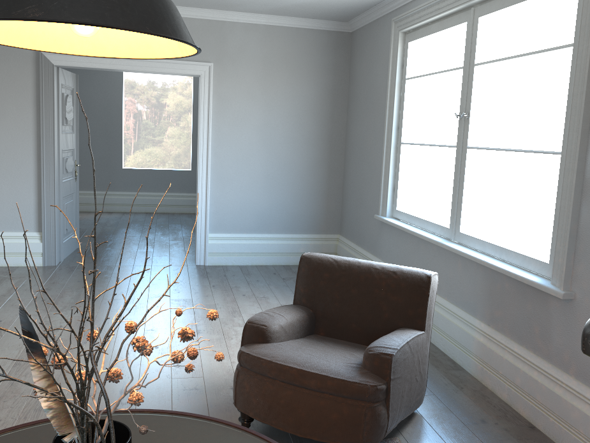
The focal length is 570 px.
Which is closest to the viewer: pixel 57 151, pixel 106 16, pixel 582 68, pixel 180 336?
pixel 106 16

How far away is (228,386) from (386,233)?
242cm

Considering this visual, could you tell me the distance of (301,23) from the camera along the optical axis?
613 centimetres

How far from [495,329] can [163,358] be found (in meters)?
2.12

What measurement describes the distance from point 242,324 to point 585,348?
12.2 ft

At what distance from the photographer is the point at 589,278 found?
8.97 feet

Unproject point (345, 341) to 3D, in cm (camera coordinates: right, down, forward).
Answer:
(28, 66, 315)

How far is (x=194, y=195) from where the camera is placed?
10175 mm

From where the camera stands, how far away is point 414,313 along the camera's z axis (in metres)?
2.99

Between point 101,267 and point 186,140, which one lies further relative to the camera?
point 186,140

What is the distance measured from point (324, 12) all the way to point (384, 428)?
445 cm

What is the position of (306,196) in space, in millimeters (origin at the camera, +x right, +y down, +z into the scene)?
(132, -290, 6484)

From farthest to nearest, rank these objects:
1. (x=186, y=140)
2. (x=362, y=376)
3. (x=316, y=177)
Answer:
(x=186, y=140)
(x=316, y=177)
(x=362, y=376)

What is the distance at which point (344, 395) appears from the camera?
248cm

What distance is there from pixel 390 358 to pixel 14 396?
81.6 inches

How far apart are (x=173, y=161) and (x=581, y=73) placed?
1039 cm

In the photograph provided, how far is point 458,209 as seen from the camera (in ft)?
13.2

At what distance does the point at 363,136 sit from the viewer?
5.89 metres

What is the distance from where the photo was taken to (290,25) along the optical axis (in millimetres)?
6129

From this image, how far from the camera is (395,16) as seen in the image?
201 inches

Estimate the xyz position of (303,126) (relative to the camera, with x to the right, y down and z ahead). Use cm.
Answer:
(10, -107, 635)

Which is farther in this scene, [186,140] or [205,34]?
[186,140]
